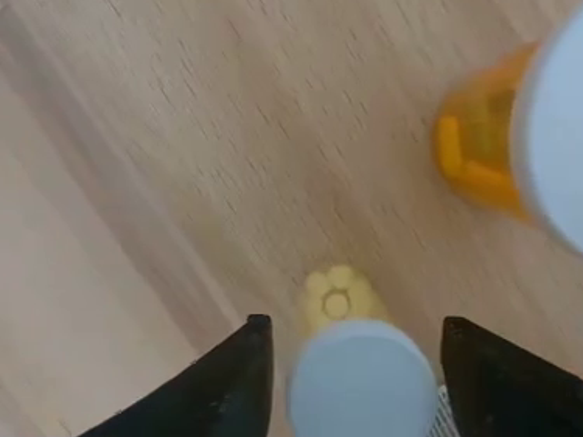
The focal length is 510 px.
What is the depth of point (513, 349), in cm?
8.8
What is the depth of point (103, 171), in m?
0.279
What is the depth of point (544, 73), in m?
0.068
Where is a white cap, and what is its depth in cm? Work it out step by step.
Position in the image: (363, 395)
Edges: (288, 395), (436, 395)
Apparent size = 436 - 288 = 148 px
True size ≈ 2.6 cm
Distance from the camera = focal length * true size / apparent size = 510 * 2.6 / 148 = 9.0 cm
